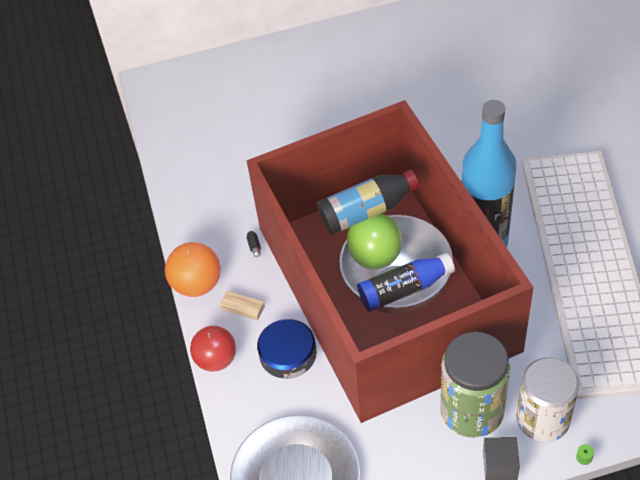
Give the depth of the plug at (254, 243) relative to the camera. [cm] It's 172cm away.
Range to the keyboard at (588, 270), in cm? Somewhere near 165cm.
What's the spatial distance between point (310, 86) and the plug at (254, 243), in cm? roughly 36cm
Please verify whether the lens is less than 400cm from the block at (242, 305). Yes
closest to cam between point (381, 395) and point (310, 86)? It's point (381, 395).
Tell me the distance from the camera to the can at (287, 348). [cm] 159cm from the camera.
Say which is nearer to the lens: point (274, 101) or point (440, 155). Point (440, 155) is closer to the camera.
